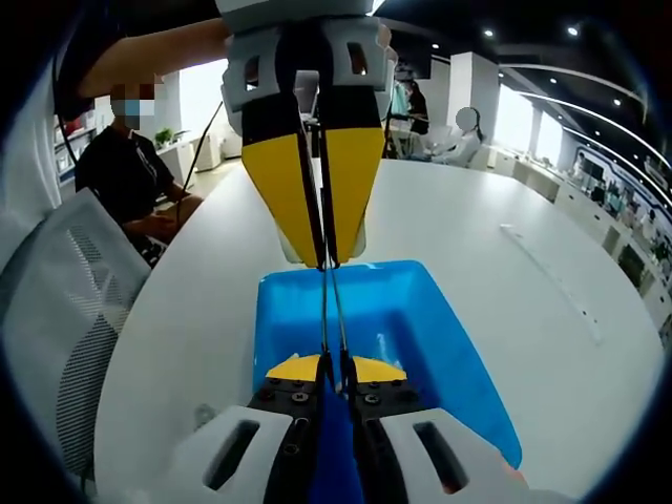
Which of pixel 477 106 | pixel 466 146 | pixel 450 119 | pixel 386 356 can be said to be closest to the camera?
pixel 386 356

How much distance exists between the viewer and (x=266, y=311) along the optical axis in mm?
131

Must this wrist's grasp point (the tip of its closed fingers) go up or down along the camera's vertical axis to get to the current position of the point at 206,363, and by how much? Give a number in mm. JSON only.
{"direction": "down", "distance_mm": 24}

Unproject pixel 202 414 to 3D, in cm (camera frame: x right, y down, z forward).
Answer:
(-9.7, 11.2, 10.5)

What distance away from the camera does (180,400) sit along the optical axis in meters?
0.108

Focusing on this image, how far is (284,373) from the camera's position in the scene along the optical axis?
0.084m

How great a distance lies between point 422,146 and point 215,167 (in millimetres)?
3437

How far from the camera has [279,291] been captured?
0.149m

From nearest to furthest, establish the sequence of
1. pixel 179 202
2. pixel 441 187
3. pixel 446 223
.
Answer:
pixel 446 223, pixel 441 187, pixel 179 202

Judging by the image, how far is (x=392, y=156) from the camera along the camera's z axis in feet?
6.737

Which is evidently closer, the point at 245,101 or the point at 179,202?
the point at 245,101

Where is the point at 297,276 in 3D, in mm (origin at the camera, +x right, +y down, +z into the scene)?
(-28, 14, 151)

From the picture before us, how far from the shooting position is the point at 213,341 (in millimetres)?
157

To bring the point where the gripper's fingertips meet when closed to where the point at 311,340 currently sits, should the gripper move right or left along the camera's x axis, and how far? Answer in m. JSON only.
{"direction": "left", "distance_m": 0.026}

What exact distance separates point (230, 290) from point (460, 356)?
0.210 m

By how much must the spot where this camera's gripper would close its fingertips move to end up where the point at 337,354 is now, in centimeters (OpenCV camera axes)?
(-0.5, 1.1, 3.0)

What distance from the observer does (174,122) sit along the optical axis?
2721 millimetres

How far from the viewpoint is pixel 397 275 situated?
168mm

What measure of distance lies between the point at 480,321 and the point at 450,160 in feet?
6.551

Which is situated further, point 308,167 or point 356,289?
point 356,289

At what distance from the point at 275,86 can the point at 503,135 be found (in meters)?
4.954

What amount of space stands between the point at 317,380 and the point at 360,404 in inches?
0.91

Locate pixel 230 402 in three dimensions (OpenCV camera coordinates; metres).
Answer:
(-0.076, 0.103, 0.118)

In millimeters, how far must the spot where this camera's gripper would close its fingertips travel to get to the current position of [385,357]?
44

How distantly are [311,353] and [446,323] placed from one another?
0.328ft

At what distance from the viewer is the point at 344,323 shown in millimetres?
177

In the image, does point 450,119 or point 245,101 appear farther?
point 450,119
